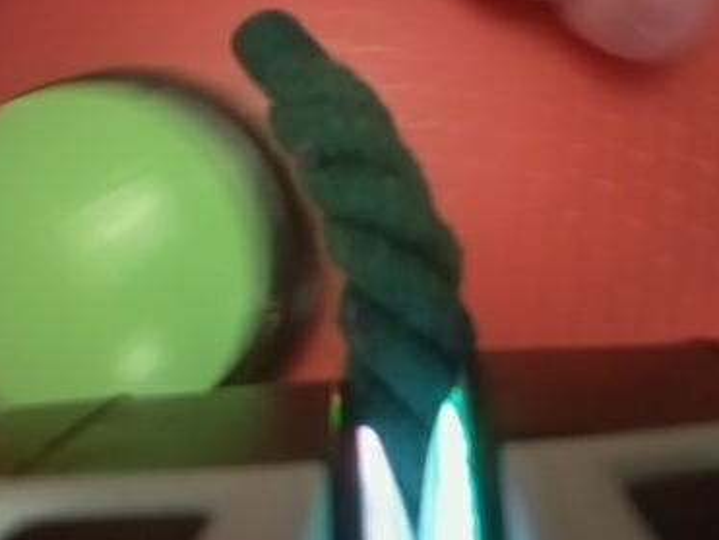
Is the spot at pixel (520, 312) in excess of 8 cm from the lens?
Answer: yes
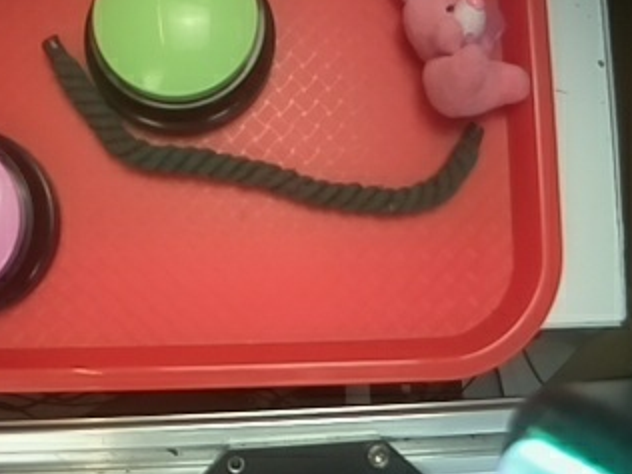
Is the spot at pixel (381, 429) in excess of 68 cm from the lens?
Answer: no
